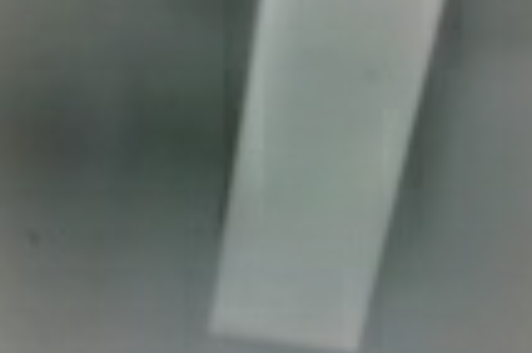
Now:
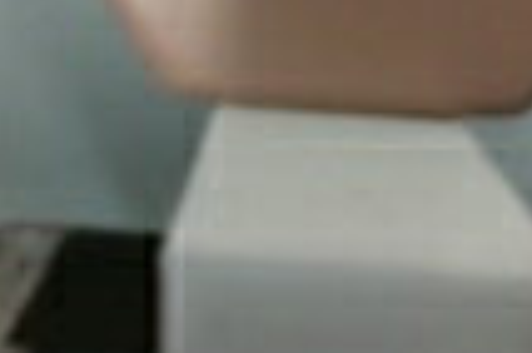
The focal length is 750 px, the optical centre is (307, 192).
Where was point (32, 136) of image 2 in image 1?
out of view
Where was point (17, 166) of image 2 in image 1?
out of view
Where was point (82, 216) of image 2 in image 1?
out of view
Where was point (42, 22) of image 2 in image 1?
out of view
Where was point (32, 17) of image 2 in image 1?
out of view
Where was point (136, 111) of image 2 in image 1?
out of view
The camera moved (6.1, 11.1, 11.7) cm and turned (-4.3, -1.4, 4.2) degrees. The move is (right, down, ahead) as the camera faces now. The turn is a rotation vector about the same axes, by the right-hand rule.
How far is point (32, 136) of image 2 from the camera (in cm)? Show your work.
Match in image 1: out of view, so can't triangulate
Estimated depth ≈ 10.5 cm
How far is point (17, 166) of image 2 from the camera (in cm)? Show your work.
Match in image 1: out of view, so can't triangulate
Estimated depth ≈ 10.7 cm
